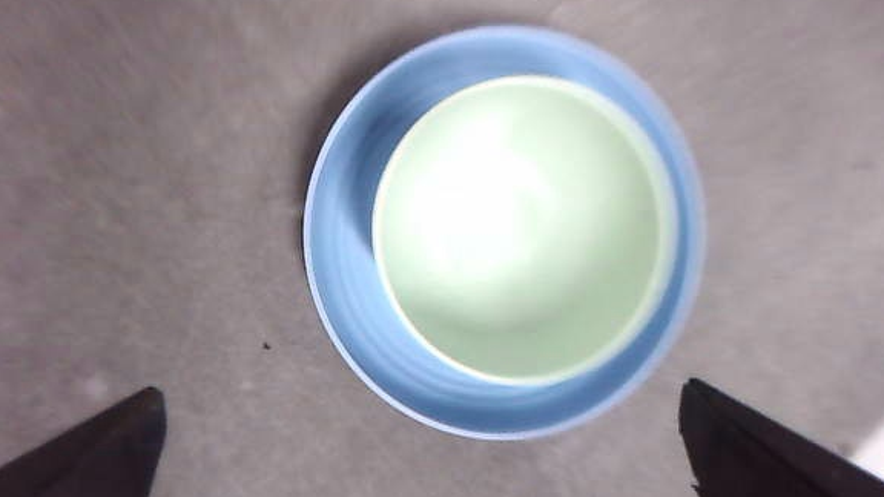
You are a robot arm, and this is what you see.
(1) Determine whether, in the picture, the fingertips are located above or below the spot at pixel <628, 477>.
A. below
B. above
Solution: B. above
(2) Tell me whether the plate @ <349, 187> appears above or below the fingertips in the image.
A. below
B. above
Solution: B. above
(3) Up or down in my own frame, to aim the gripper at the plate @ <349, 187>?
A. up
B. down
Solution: B. down
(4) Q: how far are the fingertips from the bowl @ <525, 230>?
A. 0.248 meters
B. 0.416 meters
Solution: A. 0.248 meters
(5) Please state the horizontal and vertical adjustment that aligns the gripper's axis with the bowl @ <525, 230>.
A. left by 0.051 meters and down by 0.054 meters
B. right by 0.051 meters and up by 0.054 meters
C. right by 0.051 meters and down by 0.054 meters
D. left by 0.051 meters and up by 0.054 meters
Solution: C. right by 0.051 meters and down by 0.054 meters
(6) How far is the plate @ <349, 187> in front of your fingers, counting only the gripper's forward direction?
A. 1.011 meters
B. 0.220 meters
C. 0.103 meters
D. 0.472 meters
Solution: B. 0.220 meters
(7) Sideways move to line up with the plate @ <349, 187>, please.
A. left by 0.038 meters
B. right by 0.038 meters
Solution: A. left by 0.038 meters
